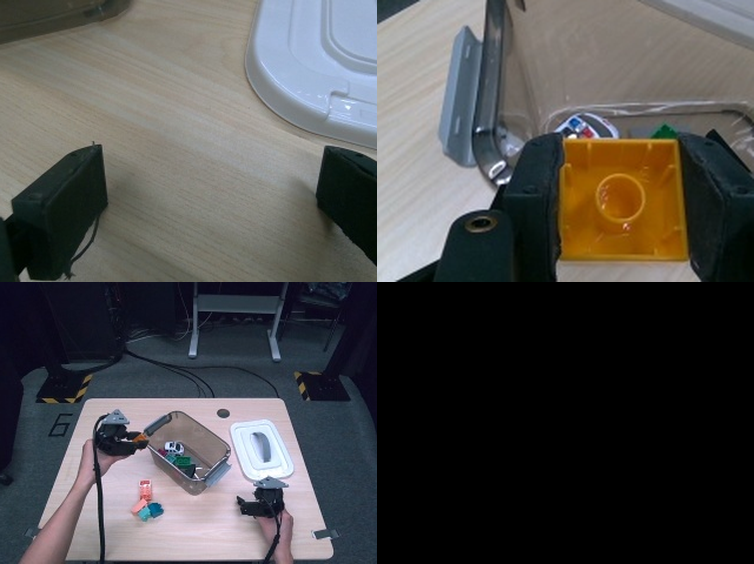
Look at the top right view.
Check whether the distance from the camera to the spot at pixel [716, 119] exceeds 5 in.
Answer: yep
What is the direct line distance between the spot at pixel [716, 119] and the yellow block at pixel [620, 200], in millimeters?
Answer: ~251 mm
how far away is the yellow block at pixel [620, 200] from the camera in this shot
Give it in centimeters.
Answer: It's roughly 10.3 cm from the lens.
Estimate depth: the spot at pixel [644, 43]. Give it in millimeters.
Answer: It's 286 mm away.
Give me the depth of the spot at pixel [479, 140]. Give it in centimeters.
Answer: Depth: 16.4 cm.
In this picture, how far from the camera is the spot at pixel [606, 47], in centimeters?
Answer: The spot at pixel [606, 47] sits about 28.7 cm away.
